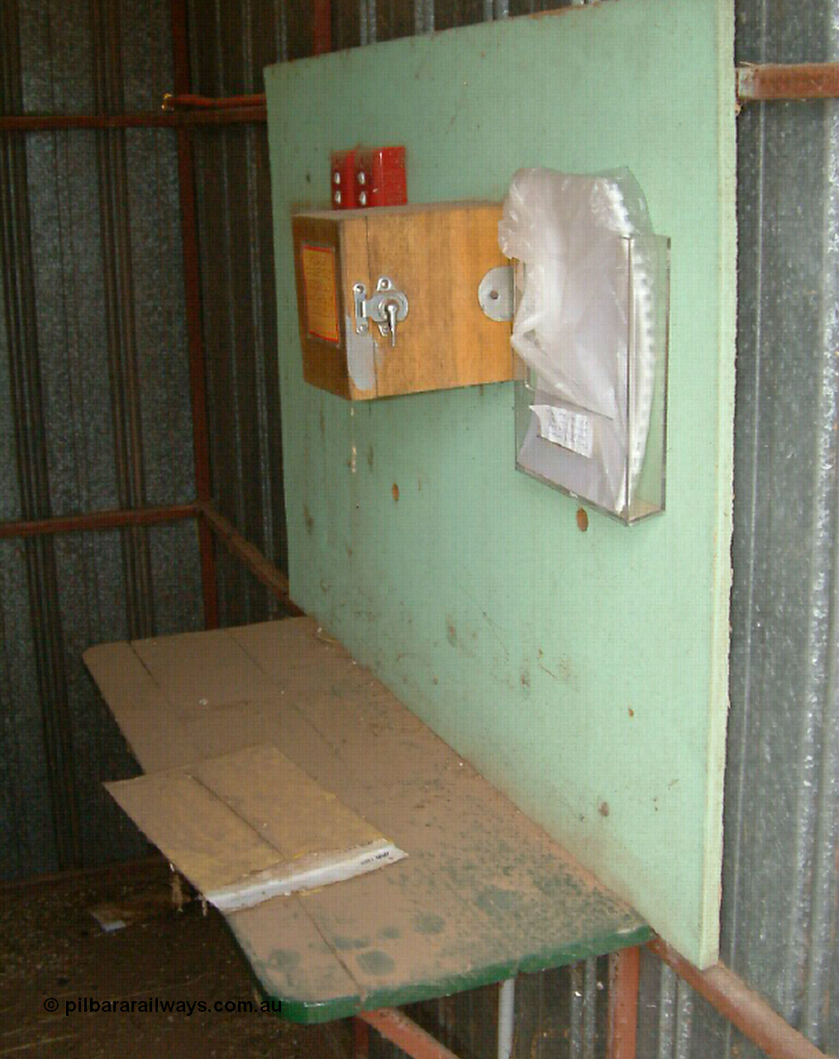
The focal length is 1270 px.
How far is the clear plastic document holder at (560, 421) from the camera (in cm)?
163.1
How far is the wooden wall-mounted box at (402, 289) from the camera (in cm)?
186.9
